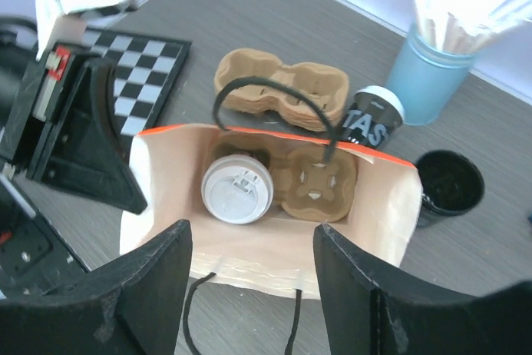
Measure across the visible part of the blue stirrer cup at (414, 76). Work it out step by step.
True size ≈ 9.8 cm
Edges: (393, 66), (452, 94)
Apparent size = √((452 - 393)² + (94 - 66)²) = 65 px
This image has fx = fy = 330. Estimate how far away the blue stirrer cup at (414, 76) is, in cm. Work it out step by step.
Depth = focal length · true size / apparent size = 330 · 9.8 / 65 = 49.8 cm
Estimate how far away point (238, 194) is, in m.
0.404
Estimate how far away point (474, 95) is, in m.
0.593
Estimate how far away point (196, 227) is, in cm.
39.3
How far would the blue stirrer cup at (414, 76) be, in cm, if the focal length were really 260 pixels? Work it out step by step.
Depth = focal length · true size / apparent size = 260 · 9.8 / 65 = 39.2 cm
